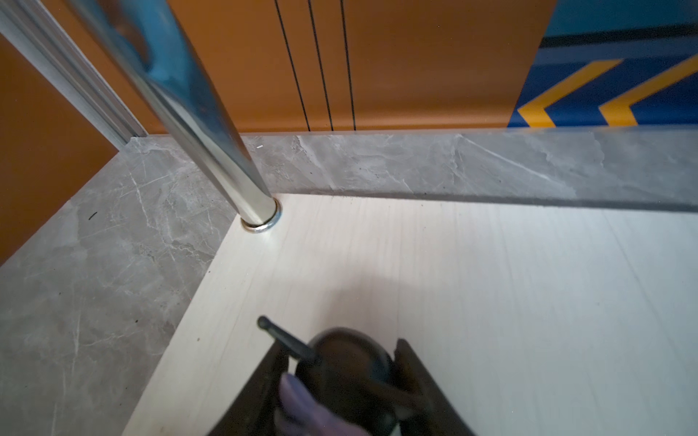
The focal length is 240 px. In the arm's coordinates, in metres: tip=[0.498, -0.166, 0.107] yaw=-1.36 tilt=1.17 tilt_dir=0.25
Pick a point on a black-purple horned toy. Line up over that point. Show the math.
Black-purple horned toy: at (348, 362)
Where the gripper would land: (342, 352)
Error right in the image ≈ 0.005 m
Error up in the image ≈ -0.007 m
Image right, in the arm's axes = (cos(yaw), sin(yaw)) = (cos(-1.36), sin(-1.36)) = (0.209, -0.978)
Image up, in the arm's axes = (-sin(yaw), cos(yaw)) = (0.978, 0.209)
Move = error right * image right + error up * image up = 0.005 * (0.209, -0.978) + (-0.007) * (0.978, 0.209) = (-0.006, -0.006) m
Target = tip + move = (0.498, -0.166) + (-0.006, -0.006) = (0.492, -0.172) m
Distance to move = sqrt((-0.006)^2 + (-0.006)^2) = 0.008 m
Lined up already (within 0.02 m)? 0.008 < 0.02, so yes
